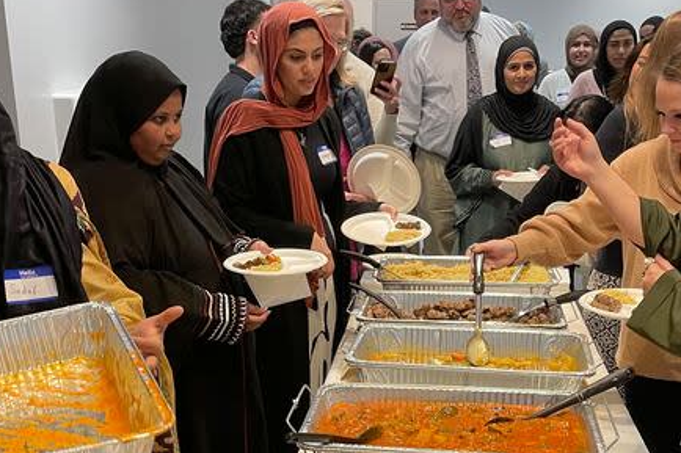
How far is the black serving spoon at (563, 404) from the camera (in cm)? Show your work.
Edges: (488, 425), (631, 370)
Real span parallel to the image plane ~ 30.0 cm
Apparent span = sqrt((631 - 488)**2 + (425 - 370)**2) = 153 px
Focal length ~ 740 px
Depth = focal length * real span / apparent span = 740 * 30.0 / 153 = 145.1 cm
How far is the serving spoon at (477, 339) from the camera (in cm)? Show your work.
Edges: (478, 252), (477, 366)
Real span parallel to the image plane ~ 28.6 cm
Apparent span = sqrt((478 - 477)**2 + (366 - 252)**2) = 114 px
Depth = focal length * real span / apparent span = 740 * 28.6 / 114 = 185.6 cm
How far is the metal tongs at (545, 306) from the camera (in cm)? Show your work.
Edges: (512, 318), (589, 289)
Real span parallel to the image plane ~ 22.3 cm
Apparent span = sqrt((589 - 512)**2 + (318 - 289)**2) = 82 px
Depth = focal length * real span / apparent span = 740 * 22.3 / 82 = 201.2 cm
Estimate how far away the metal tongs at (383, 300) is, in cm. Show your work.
Edges: (353, 282), (407, 317)
Real span parallel to the image plane ~ 18.1 cm
Apparent span = sqrt((407 - 353)**2 + (317 - 282)**2) = 64 px
Depth = focal length * real span / apparent span = 740 * 18.1 / 64 = 209.3 cm
